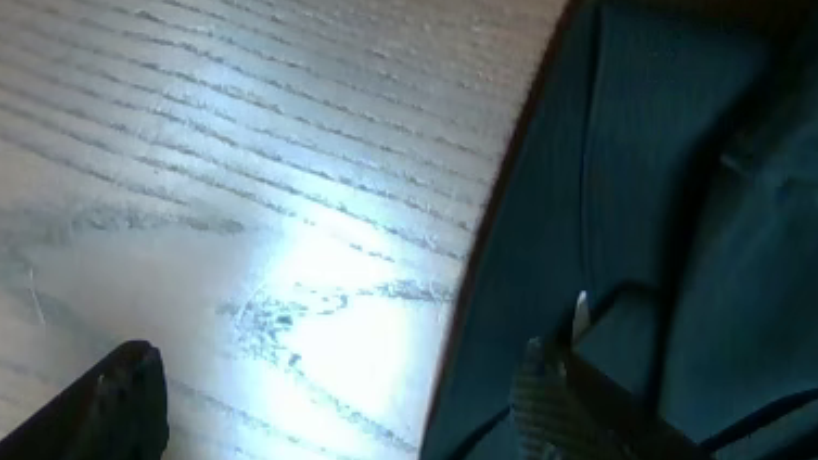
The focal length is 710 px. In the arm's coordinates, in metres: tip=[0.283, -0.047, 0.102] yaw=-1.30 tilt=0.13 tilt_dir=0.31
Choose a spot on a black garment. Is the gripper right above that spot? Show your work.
Black garment: at (777, 202)
Going straight down, the gripper lands at: (342, 118)
Error right in the picture ≈ 0.115 m
Error up in the picture ≈ -0.014 m
Picture right, in the arm's axes = (cos(yaw), sin(yaw)) = (cos(-1.30), sin(-1.30)) = (0.267, -0.964)
Picture up, in the arm's axes = (-sin(yaw), cos(yaw)) = (0.964, 0.267)
Move = error right × picture right + error up × picture up = 0.115 × (0.267, -0.964) + (-0.014) × (0.964, 0.267) = (0.017, -0.115) m
Goal = tip + move = (0.283, -0.047) + (0.017, -0.115) = (0.300, -0.162) m
Distance to move = √(0.017² + (-0.115)²) = 0.116 m
Lined up (within 0.02 m)? 0.116 ≥ 0.02, so no
